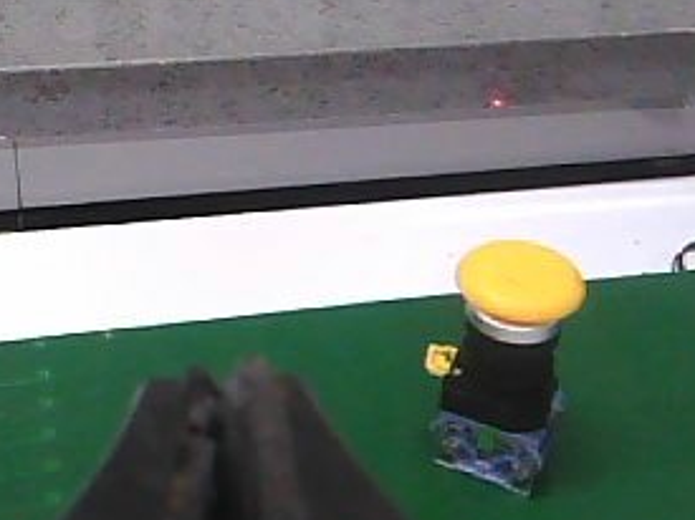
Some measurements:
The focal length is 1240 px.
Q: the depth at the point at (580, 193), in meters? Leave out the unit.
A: 0.698
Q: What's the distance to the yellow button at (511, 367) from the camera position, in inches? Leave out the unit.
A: 15.3
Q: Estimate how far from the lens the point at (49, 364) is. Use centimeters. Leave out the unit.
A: 44.5
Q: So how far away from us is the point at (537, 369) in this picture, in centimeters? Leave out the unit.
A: 38.8
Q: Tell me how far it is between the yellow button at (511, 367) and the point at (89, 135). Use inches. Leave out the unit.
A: 11.8
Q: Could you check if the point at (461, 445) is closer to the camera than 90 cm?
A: yes
